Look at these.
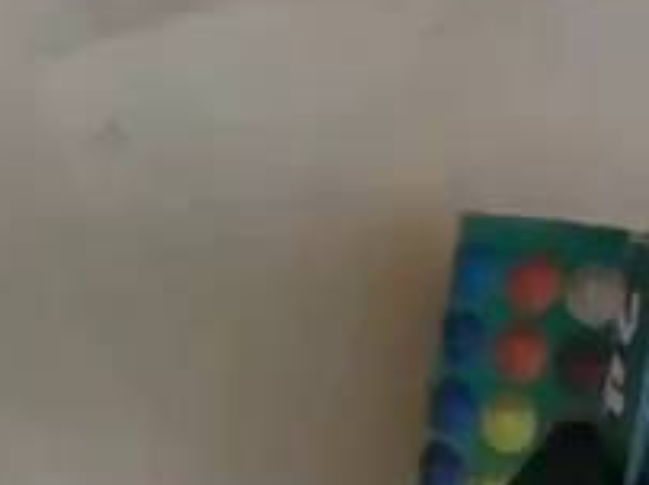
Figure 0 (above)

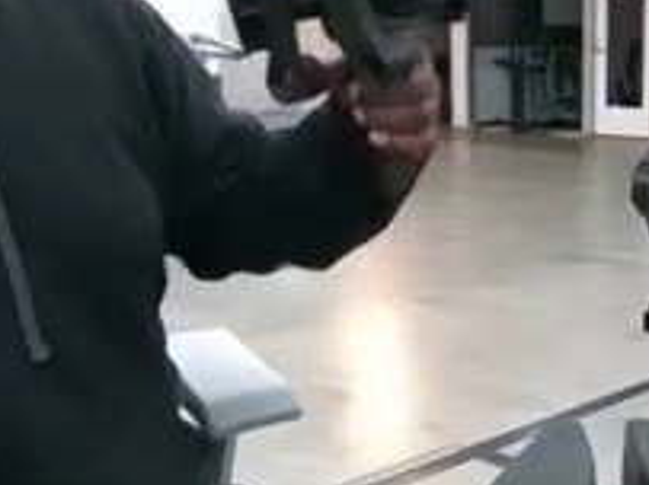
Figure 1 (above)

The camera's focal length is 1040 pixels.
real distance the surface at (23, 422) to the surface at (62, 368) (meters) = 0.037
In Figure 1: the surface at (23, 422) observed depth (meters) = 0.606
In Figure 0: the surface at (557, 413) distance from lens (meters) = 0.108
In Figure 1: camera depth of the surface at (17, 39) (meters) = 0.628
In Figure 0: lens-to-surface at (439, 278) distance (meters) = 0.153
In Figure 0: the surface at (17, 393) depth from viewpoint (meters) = 0.128
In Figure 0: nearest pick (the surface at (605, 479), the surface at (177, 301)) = surface at (605, 479)
